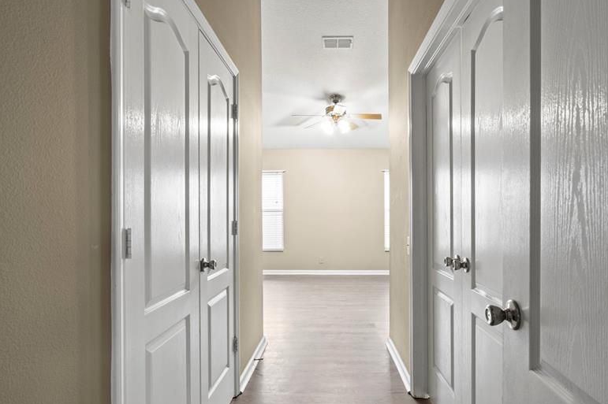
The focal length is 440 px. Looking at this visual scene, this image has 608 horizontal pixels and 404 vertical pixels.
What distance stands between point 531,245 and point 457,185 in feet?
4.09

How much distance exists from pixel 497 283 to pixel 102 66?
1421 mm

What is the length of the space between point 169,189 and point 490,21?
1332mm

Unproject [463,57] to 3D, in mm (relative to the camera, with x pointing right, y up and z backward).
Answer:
(703, 638, -1936)

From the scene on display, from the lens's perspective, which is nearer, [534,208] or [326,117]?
[534,208]

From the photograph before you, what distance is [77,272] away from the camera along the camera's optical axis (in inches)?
44.2

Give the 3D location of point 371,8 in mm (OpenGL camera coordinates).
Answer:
(620, 1776, -4085)

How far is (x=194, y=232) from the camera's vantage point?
203 centimetres

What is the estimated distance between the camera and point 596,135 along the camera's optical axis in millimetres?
652

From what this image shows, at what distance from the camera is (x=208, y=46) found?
2276 millimetres

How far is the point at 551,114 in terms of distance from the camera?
78 cm

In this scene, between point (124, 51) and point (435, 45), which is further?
point (435, 45)

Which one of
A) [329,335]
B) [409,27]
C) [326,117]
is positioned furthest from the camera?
[326,117]

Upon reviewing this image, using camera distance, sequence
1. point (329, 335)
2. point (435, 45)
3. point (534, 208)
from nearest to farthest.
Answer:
point (534, 208) < point (435, 45) < point (329, 335)

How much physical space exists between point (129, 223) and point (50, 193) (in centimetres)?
35

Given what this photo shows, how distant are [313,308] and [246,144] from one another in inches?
118

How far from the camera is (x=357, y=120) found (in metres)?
7.17

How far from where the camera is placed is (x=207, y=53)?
2260 mm

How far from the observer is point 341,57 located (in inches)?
199

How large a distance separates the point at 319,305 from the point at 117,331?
4642mm

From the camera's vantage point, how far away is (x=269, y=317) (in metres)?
5.16

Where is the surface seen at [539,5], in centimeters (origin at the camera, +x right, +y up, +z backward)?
(45, 37, -83)

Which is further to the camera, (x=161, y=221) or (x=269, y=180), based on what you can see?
(x=269, y=180)
